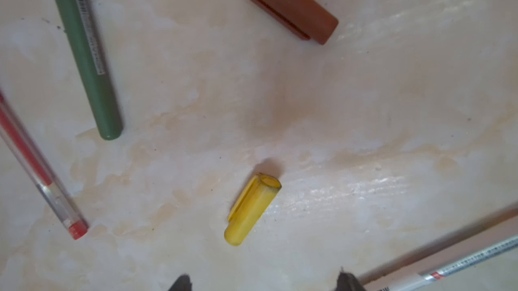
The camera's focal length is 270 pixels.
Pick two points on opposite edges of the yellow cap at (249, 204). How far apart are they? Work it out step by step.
True size ≈ 4.3 cm
Opposite edges: (225, 239), (270, 176)
Apparent size = √((270 − 225)² + (239 − 176)²) = 77 px
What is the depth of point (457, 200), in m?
0.130
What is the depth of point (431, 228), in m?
0.136
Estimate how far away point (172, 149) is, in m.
0.146
